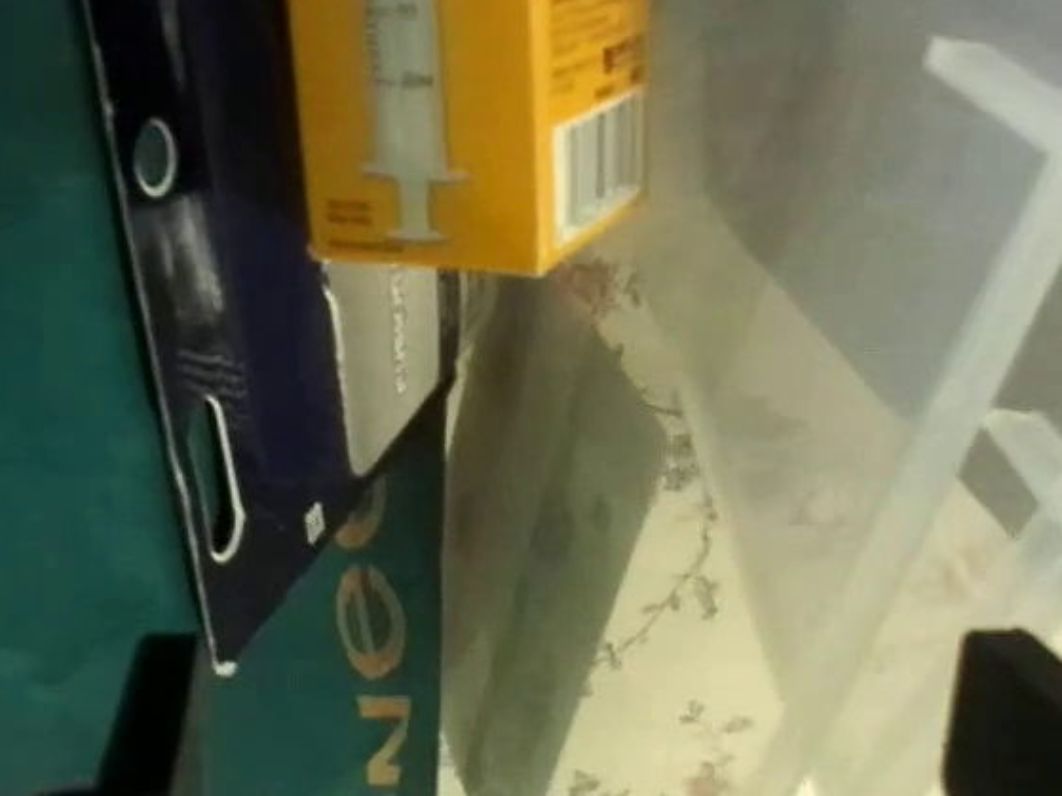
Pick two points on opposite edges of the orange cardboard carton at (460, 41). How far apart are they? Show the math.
Actual span ≈ 5.8 cm
Edges: (291, 41), (644, 41)
Apparent span = 644 − 291 = 353 px
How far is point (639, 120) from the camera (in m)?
0.238
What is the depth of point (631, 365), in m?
0.290
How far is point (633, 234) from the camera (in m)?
0.285
